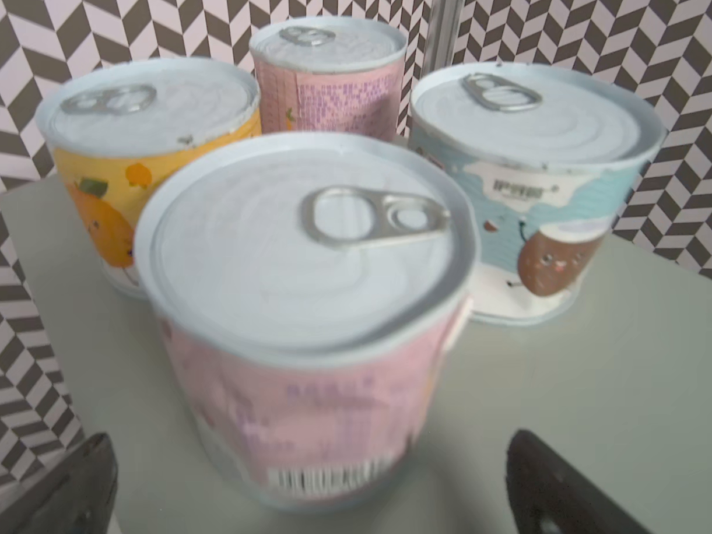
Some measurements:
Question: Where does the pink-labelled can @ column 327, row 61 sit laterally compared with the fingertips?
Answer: Right: 0.014m

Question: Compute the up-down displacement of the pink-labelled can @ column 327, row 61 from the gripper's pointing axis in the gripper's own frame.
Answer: Up: 0.072m

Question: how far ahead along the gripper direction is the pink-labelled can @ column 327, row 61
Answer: 0.116m

